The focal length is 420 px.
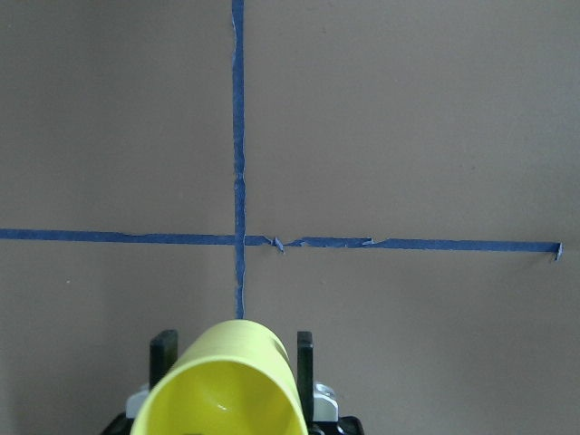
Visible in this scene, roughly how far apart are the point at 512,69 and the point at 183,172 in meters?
0.304

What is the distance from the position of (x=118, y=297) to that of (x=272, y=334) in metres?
0.239

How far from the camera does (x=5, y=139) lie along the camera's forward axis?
14.67 inches

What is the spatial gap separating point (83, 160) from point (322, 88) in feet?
0.732

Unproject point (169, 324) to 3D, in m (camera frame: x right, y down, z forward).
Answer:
(-0.120, 0.107, 0.412)

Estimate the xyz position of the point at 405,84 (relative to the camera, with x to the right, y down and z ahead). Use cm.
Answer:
(10.0, -11.5, 36.7)

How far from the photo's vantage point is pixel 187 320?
41.2cm

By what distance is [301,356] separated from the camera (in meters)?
0.199

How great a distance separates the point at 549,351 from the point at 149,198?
1.389 feet

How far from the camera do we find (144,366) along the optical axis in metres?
0.422

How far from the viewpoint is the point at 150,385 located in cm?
18.9

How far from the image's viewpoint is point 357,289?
0.407m

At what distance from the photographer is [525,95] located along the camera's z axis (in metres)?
0.369

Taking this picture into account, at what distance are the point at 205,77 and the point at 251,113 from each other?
50mm

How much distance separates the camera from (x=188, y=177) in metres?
0.382

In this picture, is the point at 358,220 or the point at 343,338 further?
the point at 343,338

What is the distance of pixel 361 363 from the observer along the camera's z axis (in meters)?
0.424

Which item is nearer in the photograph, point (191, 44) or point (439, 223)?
point (191, 44)

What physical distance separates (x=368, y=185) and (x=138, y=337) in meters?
0.269

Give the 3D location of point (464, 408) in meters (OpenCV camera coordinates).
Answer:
(0.181, 0.201, 0.436)
